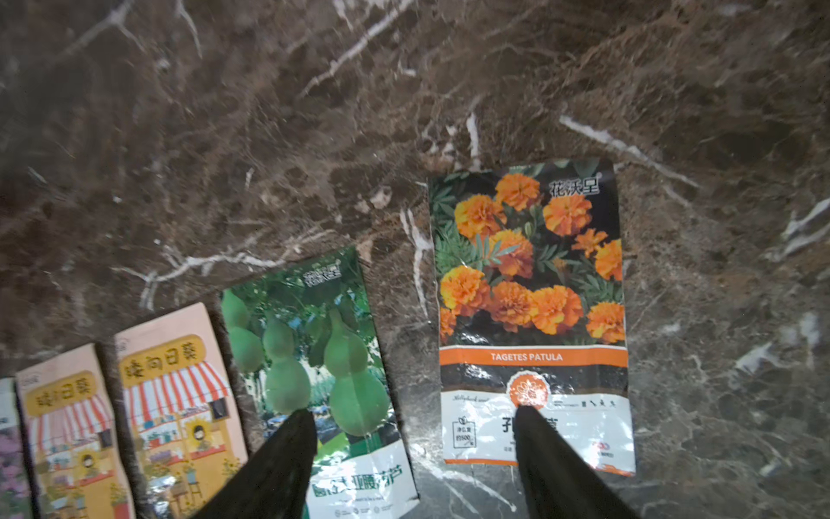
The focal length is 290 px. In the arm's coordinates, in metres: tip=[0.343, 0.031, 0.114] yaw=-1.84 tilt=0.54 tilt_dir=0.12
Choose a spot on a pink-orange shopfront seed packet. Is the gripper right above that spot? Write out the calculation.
Pink-orange shopfront seed packet: pixel (183, 415)
Where the gripper would land: (447, 346)
Gap right in the image ~ -0.213 m
Gap up in the image ~ -0.065 m
Image right, in the arm's axes = (cos(yaw), sin(yaw)) = (cos(-1.84), sin(-1.84)) = (-0.266, -0.964)
Image up, in the arm's axes = (-sin(yaw), cos(yaw)) = (0.964, -0.266)
Move = gap right * image right + gap up * image up = -0.213 * (-0.266, -0.964) + (-0.065) * (0.964, -0.266) = (-0.006, 0.223) m
Goal = tip + move = (0.343, 0.031) + (-0.006, 0.223) = (0.337, 0.254) m
Distance to move = sqrt((-0.006)**2 + 0.223**2) = 0.223 m
Lined up (within 0.02 m)? 0.223 >= 0.02, so no
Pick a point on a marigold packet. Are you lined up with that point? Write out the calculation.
Marigold packet: pixel (525, 224)
Where the gripper would land: (447, 346)
Gap right in the image ~ 0.048 m
Gap up in the image ~ 0.074 m
Image right, in the arm's axes = (cos(yaw), sin(yaw)) = (cos(-1.84), sin(-1.84)) = (-0.266, -0.964)
Image up, in the arm's axes = (-sin(yaw), cos(yaw)) = (0.964, -0.266)
Move = gap right * image right + gap up * image up = 0.048 * (-0.266, -0.964) + 0.074 * (0.964, -0.266) = (0.059, -0.066) m
Goal = tip + move = (0.343, 0.031) + (0.059, -0.066) = (0.402, -0.035) m
Distance to move = sqrt(0.059**2 + (-0.066)**2) = 0.089 m
Lined up (within 0.02 m)? 0.089 >= 0.02, so no
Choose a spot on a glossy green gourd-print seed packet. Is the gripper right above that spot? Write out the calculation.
Glossy green gourd-print seed packet: pixel (298, 316)
Where the gripper would land: (447, 346)
Gap right in the image ~ -0.110 m
Gap up in the image ~ 0.014 m
Image right, in the arm's axes = (cos(yaw), sin(yaw)) = (cos(-1.84), sin(-1.84)) = (-0.266, -0.964)
Image up, in the arm's axes = (-sin(yaw), cos(yaw)) = (0.964, -0.266)
Move = gap right * image right + gap up * image up = -0.110 * (-0.266, -0.964) + 0.014 * (0.964, -0.266) = (0.043, 0.102) m
Goal = tip + move = (0.343, 0.031) + (0.043, 0.102) = (0.386, 0.133) m
Distance to move = sqrt(0.043**2 + 0.102**2) = 0.111 m
Lined up (within 0.02 m)? 0.111 >= 0.02, so no
